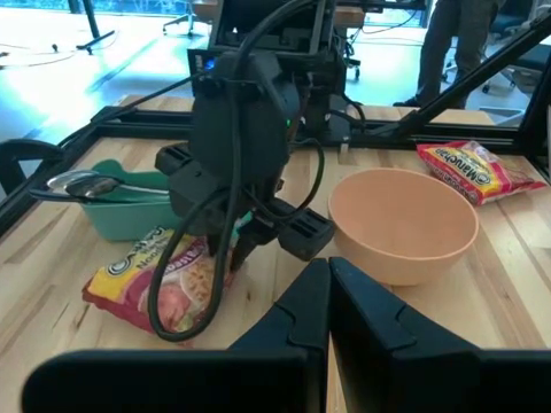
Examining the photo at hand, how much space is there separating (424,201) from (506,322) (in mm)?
148

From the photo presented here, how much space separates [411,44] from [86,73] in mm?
3254

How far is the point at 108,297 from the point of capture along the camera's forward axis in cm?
32.5

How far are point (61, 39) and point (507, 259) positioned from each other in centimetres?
478.1

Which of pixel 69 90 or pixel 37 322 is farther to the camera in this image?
pixel 69 90

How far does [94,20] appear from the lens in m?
4.252

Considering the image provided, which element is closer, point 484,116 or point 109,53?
point 484,116

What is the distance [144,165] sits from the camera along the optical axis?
579 mm

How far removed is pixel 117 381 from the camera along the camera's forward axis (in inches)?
1.41

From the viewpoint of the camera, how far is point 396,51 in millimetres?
3946

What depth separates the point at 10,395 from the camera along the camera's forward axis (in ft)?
0.989

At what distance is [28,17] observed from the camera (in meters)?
4.689

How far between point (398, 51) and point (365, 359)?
4440 millimetres

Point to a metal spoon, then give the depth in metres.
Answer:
[77, 182], 0.420 metres

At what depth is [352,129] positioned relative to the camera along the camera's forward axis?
0.623 meters

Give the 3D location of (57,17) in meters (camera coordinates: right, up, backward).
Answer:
(-2.673, 2.328, -4.732)

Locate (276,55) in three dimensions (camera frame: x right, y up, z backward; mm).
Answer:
(1, 99, -244)

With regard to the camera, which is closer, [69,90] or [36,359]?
[36,359]

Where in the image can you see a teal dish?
(130, 207)
